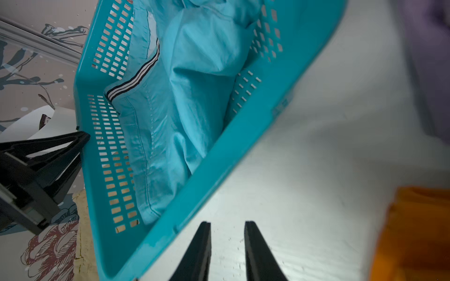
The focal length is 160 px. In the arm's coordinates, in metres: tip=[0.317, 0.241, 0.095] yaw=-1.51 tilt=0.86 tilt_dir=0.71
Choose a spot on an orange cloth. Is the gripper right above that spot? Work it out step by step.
Orange cloth: at (403, 254)
Going straight down, the gripper lands at: (272, 205)
Offset right in the picture ≈ 0.089 m
Offset up in the picture ≈ -0.017 m
Picture right, in the arm's axes = (cos(yaw), sin(yaw)) = (cos(-1.51), sin(-1.51)) = (0.061, -0.998)
Picture up, in the arm's axes = (-sin(yaw), cos(yaw)) = (0.998, 0.061)
Move = offset right × picture right + offset up × picture up = 0.089 × (0.061, -0.998) + (-0.017) × (0.998, 0.061) = (-0.012, -0.090) m
New position = tip + move = (0.317, 0.241) + (-0.012, -0.090) = (0.305, 0.151) m
Distance to move = √((-0.012)² + (-0.090)²) = 0.091 m
Lined up (within 0.02 m)? 0.091 ≥ 0.02, so no
